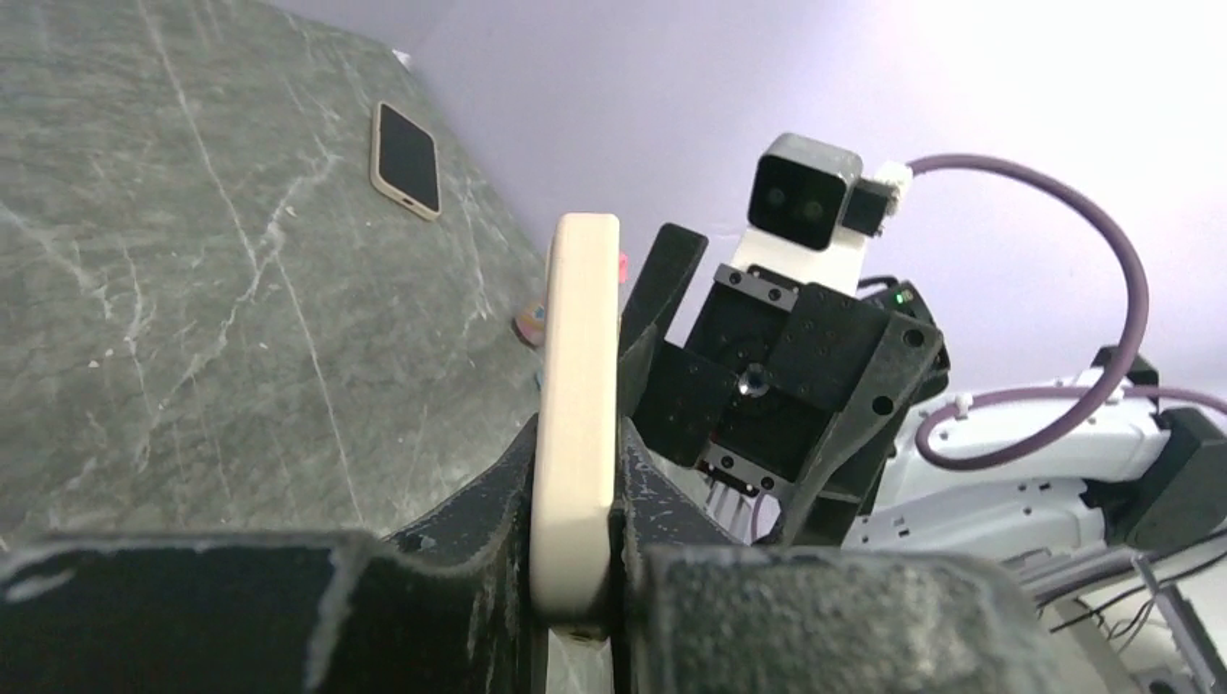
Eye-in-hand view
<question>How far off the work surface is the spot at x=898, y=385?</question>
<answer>It's 299 mm up.</answer>
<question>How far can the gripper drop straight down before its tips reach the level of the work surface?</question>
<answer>I'd estimate 247 mm.</answer>
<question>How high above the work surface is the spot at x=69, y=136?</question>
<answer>Its height is 0 mm.</answer>
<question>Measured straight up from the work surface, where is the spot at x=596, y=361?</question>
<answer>It's 277 mm up.</answer>
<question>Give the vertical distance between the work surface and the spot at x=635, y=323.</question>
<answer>It's 229 mm up.</answer>
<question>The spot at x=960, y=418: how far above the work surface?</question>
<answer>It's 304 mm up.</answer>
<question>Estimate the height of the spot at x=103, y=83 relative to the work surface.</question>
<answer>Its height is 0 mm.</answer>
